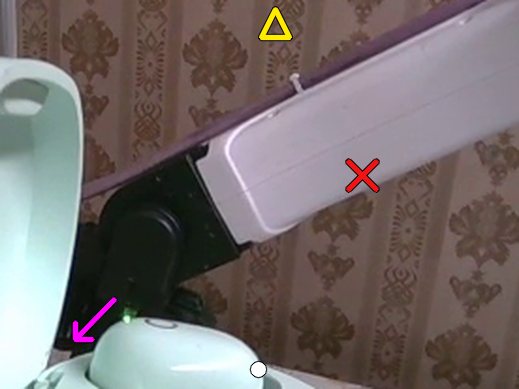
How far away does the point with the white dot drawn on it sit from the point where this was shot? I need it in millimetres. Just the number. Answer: 89
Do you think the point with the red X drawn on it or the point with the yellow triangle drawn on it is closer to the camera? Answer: point with the red X drawn on it
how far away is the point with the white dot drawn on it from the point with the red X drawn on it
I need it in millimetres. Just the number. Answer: 270
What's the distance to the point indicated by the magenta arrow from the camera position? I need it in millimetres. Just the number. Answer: 398
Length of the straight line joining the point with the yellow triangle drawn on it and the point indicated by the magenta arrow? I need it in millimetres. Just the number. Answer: 422
